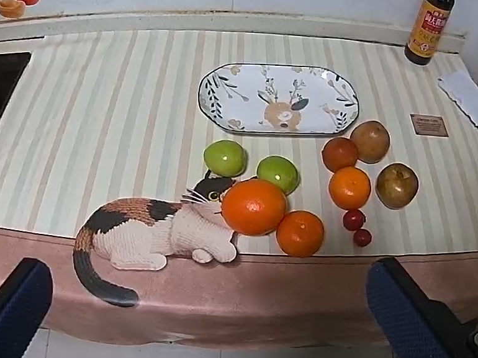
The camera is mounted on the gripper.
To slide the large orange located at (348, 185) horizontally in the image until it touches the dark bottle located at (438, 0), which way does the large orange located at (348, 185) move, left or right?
right
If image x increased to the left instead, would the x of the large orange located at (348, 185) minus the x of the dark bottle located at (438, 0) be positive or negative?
positive
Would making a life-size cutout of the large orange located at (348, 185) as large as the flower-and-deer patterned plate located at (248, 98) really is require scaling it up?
yes
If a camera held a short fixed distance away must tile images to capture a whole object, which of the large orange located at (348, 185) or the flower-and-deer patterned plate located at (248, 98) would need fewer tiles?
the large orange
